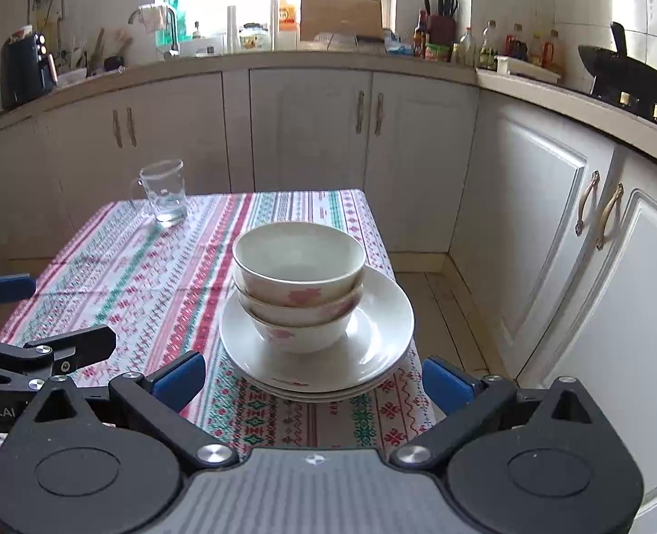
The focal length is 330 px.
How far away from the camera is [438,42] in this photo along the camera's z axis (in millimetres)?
1137

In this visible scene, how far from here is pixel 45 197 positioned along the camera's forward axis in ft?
3.381

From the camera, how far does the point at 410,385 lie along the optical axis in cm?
29.4

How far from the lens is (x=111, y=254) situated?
0.465 meters

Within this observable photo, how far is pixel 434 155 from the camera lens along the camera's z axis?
1079mm

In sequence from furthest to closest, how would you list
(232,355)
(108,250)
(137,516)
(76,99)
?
(76,99) > (108,250) > (232,355) > (137,516)

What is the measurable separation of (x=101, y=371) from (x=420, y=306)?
108.3 cm

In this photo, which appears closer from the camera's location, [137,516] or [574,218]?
[137,516]

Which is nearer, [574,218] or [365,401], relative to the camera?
[365,401]

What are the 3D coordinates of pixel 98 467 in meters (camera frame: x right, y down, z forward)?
(-0.038, 0.033, 0.039)

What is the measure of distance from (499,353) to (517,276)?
0.793ft

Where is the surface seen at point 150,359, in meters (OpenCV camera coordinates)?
(-0.185, 0.096, 0.307)

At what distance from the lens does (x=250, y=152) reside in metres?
1.047

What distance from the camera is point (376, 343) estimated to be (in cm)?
30.3

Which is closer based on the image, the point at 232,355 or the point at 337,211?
the point at 232,355

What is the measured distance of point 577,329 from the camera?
576mm

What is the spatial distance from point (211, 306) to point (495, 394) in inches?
13.69

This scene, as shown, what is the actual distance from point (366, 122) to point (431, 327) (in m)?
0.720

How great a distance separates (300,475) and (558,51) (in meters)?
1.599

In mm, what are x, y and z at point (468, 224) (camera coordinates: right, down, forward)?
(505, -154, 1138)

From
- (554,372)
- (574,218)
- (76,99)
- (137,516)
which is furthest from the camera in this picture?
(76,99)

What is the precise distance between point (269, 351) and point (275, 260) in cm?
8.2

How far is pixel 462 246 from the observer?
1195 millimetres
